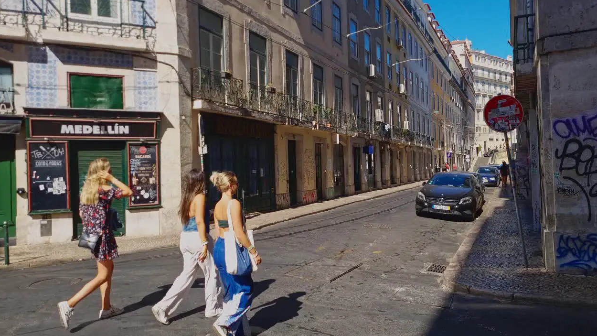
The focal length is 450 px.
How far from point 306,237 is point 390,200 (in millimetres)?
11617

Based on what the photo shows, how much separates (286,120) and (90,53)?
7.93 metres

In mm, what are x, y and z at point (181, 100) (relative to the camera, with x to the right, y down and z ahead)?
(-3385, -1966, 13056)

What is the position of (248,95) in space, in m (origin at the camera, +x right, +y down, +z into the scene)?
(-1.77, -2.58, 15.98)

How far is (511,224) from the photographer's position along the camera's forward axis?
12705mm

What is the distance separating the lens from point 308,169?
69.2 ft

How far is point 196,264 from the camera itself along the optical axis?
512cm

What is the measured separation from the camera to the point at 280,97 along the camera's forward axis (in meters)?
18.0

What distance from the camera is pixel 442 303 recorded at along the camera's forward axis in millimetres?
5903

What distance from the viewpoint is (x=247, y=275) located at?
447 centimetres

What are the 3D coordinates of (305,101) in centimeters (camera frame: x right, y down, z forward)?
(33, -298, 2021)

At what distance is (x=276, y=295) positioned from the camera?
242 inches

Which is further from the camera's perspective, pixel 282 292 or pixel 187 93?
pixel 187 93

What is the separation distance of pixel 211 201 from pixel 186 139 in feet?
7.44

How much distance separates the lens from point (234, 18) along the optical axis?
15722 millimetres

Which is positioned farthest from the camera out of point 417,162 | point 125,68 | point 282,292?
point 417,162

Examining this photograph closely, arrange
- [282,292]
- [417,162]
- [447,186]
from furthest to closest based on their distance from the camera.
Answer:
[417,162], [447,186], [282,292]

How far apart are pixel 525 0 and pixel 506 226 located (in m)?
6.07

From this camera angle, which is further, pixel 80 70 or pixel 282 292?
pixel 80 70

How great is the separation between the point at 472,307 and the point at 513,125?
10.9 ft

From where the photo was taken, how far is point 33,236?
11432 millimetres

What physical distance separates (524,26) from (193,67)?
29.5ft

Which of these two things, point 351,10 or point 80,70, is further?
point 351,10
